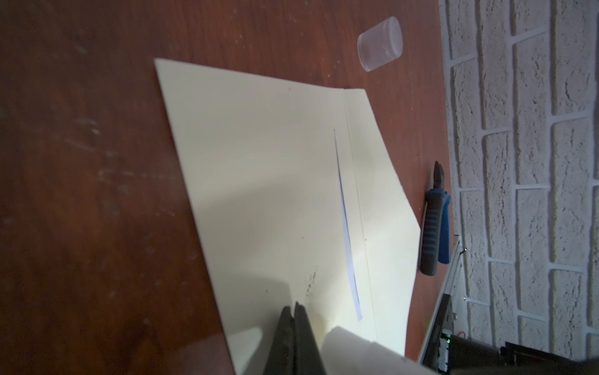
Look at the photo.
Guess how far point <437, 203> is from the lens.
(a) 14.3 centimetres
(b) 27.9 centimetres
b
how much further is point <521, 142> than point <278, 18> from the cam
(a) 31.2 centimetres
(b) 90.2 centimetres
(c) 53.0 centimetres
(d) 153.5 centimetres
a
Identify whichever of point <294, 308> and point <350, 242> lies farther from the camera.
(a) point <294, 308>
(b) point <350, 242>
b
